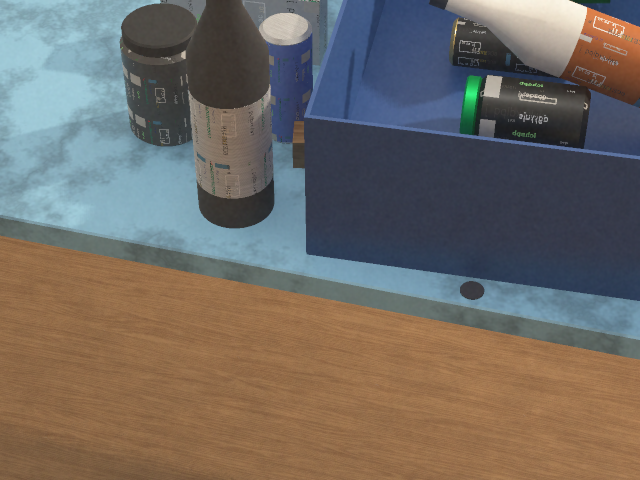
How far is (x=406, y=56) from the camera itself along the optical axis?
1591 mm

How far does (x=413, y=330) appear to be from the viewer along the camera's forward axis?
8.451 feet

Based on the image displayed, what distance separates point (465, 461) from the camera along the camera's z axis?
2365mm

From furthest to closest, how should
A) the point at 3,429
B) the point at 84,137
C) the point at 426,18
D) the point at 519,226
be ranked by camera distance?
the point at 3,429 > the point at 426,18 > the point at 84,137 > the point at 519,226

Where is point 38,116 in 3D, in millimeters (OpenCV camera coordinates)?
(-302, -132, 1524)

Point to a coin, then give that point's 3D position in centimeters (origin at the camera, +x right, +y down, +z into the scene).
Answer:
(472,290), at (14.3, 4.7, 133.2)

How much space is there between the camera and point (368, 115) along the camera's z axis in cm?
151.7

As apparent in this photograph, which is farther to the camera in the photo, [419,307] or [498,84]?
[498,84]

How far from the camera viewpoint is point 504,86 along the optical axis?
1432 millimetres

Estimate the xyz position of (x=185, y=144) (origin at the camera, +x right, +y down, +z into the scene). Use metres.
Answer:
(-0.141, -0.100, 1.489)

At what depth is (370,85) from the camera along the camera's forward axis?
1.554 metres

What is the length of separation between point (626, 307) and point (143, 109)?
0.521m

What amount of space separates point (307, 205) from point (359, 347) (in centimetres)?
124.5

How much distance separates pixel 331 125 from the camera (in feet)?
4.109

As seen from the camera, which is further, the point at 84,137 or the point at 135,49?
the point at 84,137

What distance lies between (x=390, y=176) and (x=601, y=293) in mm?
231

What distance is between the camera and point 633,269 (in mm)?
1298

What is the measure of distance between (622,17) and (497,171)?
479 millimetres
